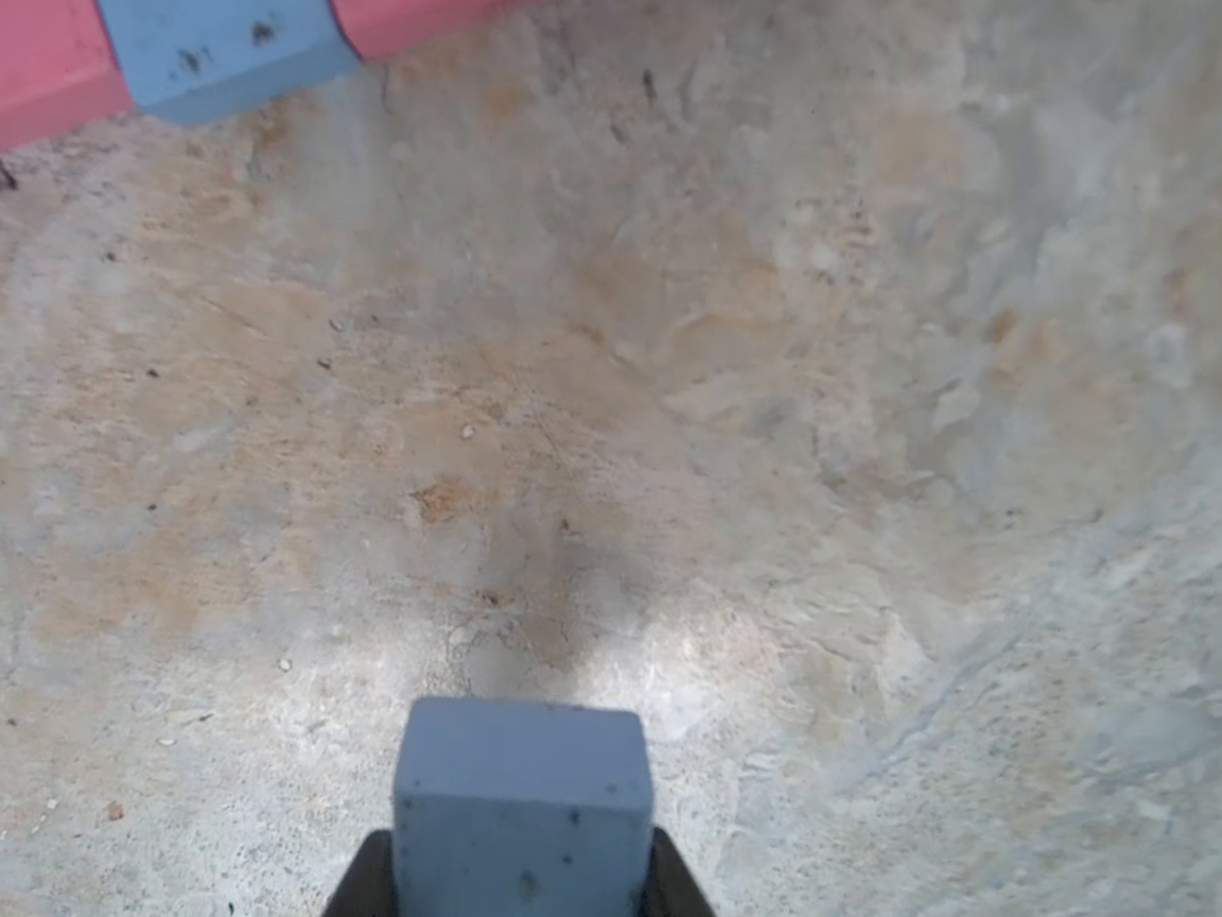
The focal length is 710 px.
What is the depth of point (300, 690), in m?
0.131
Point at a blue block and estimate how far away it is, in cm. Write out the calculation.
Pixel: (521, 834)
Opposite edges: (395, 872), (644, 879)
Apparent size = √((644 − 395)² + (879 − 872)²) = 249 px
True size ≈ 2.7 cm
Distance from the camera = focal length × true size / apparent size = 710 × 2.7 / 249 = 7.7 cm
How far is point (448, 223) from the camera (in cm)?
11.1
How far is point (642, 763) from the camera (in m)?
0.077
